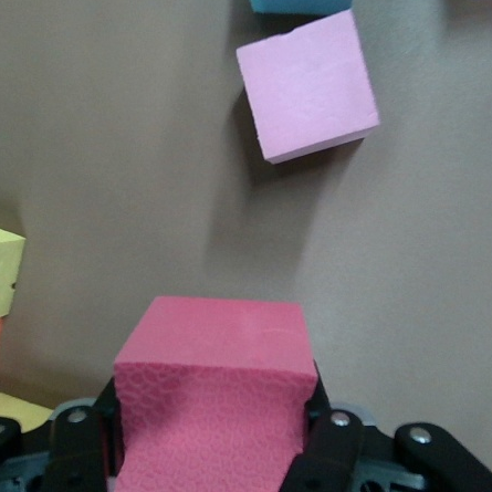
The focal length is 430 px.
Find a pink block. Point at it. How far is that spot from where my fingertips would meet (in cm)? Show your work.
Where the fingertips would meet: pixel (219, 393), depth ≈ 16.4 cm
Pink block: pixel (305, 76), depth ≈ 21.8 cm
Ahead = object depth - fingertip depth = 21.8 - 16.4 = 5.4 cm
Right of the fingertips ≈ 4.0 cm
Down from the fingertips ≈ -14.1 cm
Total distance = sqrt(ahead^2 + right^2 + down^2) = sqrt(5.4^2 + 4.0^2 + (-14.1)^2) = 15.6 cm
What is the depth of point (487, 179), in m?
0.265
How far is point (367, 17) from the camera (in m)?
0.266
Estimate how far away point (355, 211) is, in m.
0.280
